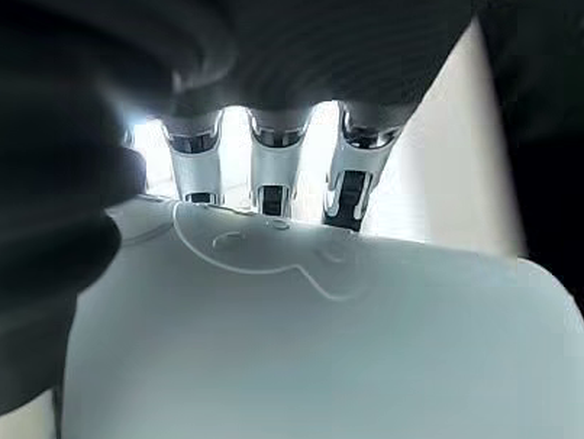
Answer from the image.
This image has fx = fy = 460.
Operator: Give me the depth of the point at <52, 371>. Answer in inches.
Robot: About 2.7 inches.
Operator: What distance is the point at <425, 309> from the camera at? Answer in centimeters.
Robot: About 11.9 centimeters.
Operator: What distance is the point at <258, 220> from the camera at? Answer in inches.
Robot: About 4.9 inches.
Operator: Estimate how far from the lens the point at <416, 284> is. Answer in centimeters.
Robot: About 12.4 centimeters.
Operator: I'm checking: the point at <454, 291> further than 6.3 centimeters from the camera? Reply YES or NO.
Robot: YES.
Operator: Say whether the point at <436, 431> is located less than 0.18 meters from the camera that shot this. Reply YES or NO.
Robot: YES.
